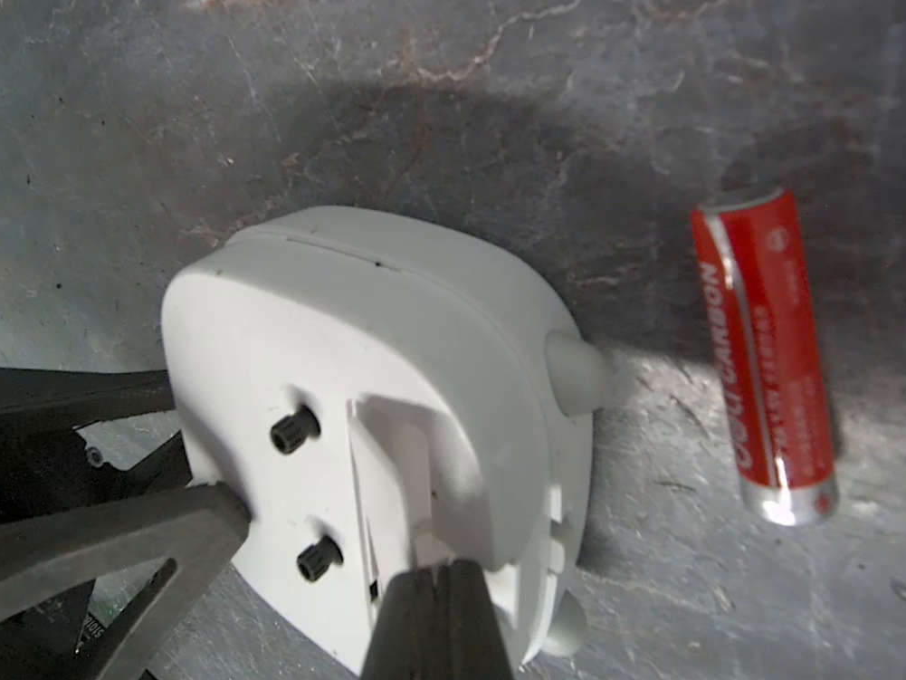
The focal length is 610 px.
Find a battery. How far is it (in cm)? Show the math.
Pixel: (765, 359)
Opposite edges: (740, 199), (798, 526)
Size in pixels = √((798 - 740)² + (526 - 199)²) = 332 px
Physical size ≈ 4.8 cm
Distance = focal length × physical size / size in pixels = 610 × 4.8 / 332 = 8.8 cm
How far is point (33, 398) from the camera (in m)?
0.17
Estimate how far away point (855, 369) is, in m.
0.09
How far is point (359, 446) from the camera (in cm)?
10.5
